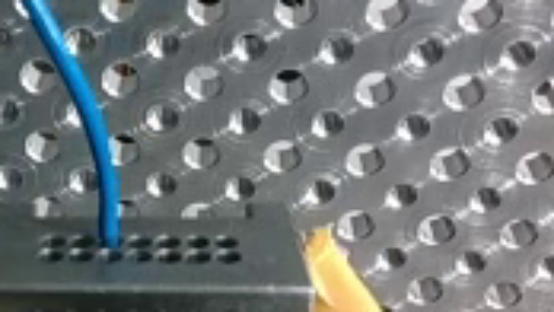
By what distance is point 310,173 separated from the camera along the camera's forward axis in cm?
24.5

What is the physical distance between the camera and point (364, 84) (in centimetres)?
23.4

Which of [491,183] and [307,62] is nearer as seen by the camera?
[307,62]

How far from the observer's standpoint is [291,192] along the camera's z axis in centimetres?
24.8

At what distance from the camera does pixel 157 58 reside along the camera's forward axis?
8.84 inches

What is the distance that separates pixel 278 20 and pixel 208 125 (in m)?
0.032

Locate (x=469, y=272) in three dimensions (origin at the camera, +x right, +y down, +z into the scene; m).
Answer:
(0.050, 0.030, 0.264)

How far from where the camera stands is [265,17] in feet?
0.724

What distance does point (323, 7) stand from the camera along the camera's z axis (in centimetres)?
22.0

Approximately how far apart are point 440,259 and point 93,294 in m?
0.168

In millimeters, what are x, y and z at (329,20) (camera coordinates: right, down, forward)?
(12, -31, 222)

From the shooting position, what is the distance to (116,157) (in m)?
0.240

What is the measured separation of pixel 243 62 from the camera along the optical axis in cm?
22.7

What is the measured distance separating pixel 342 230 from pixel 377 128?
3.2cm

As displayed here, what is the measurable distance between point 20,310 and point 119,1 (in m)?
0.126
